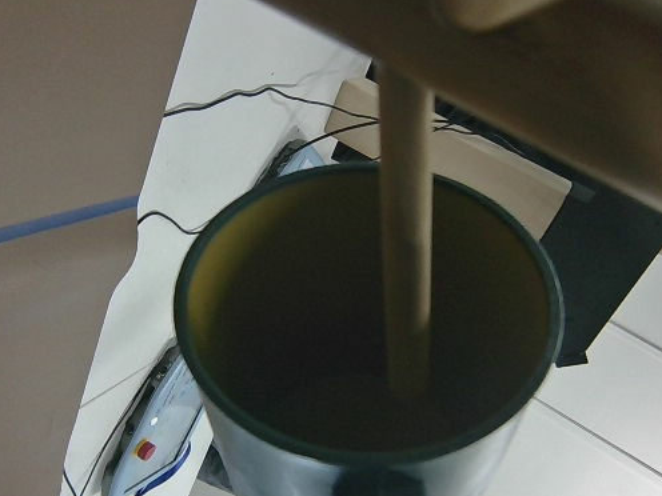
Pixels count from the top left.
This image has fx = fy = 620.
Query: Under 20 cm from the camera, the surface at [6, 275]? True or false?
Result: False
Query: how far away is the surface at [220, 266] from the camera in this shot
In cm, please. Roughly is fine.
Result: 14 cm
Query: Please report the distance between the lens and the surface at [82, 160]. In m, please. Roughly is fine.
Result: 0.40 m
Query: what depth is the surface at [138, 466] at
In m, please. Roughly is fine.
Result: 1.00 m
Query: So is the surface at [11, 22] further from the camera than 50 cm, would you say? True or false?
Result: False
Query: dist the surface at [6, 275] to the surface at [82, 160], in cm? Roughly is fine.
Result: 9 cm
